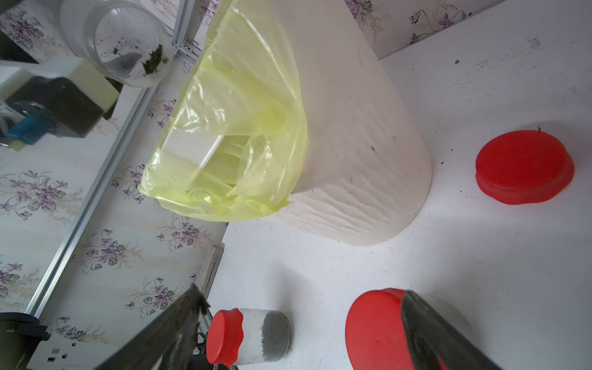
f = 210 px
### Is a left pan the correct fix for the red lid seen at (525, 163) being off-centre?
no

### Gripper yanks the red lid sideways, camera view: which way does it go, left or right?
left

